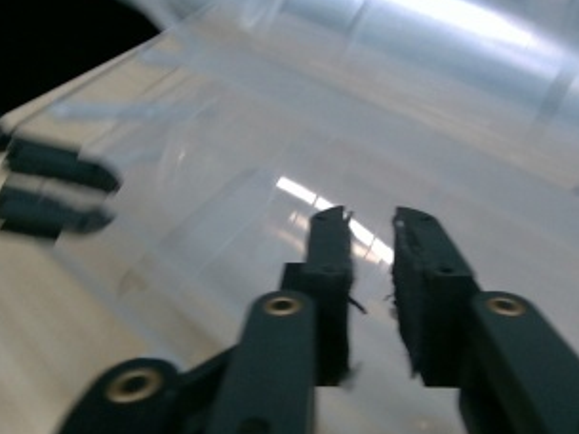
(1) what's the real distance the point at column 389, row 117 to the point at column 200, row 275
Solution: My estimate is 9.9 inches.
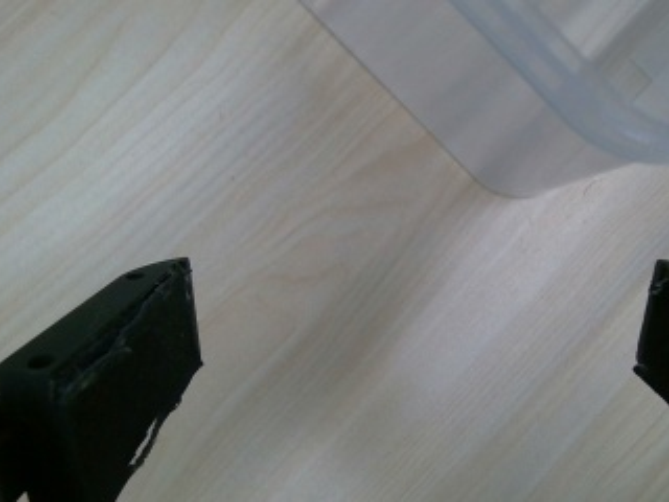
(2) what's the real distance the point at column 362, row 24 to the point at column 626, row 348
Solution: My estimate is 7.4 inches.
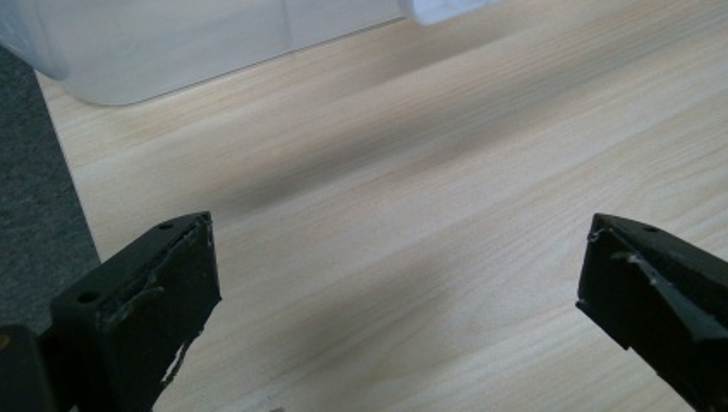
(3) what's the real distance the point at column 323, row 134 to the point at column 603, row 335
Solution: My estimate is 5.5 inches.
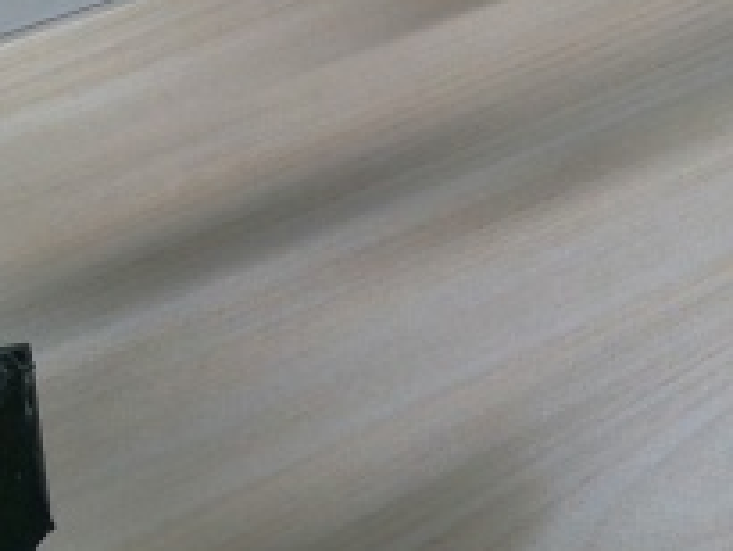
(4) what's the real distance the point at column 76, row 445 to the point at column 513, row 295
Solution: My estimate is 3.3 inches.
